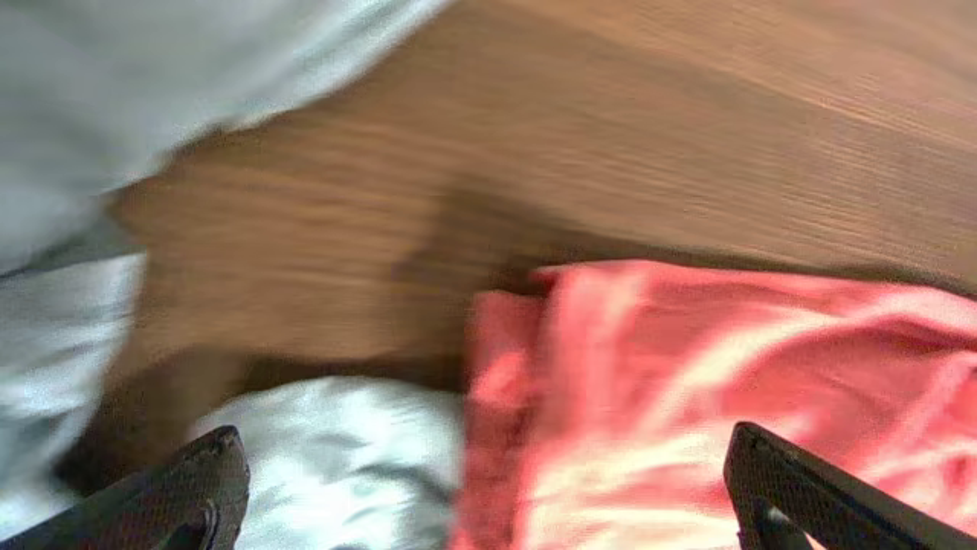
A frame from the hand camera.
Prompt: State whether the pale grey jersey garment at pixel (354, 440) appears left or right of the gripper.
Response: Left.

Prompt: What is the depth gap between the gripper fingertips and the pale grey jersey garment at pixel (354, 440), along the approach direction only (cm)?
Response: About 4.5cm.

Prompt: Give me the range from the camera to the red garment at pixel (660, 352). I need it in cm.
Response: About 16.6cm.

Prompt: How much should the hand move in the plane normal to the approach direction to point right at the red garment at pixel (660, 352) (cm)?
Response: Right by 5.8cm, down by 2.4cm.

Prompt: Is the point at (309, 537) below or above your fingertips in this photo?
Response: Below.

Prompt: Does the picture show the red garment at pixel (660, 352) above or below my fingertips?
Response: Above.

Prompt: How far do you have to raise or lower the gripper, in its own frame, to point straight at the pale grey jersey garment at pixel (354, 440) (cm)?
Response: Down by 4.2cm.

